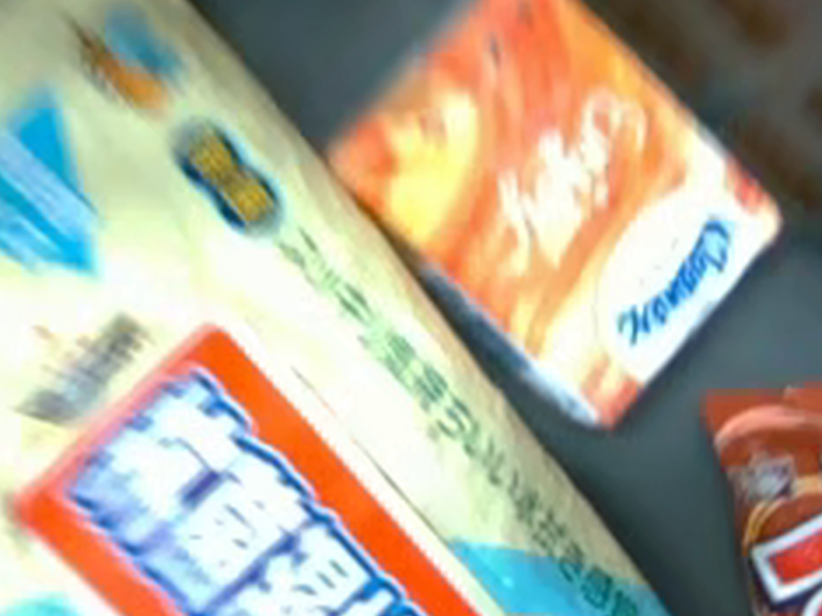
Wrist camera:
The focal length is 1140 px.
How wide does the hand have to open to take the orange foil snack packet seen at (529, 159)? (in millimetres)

72 mm

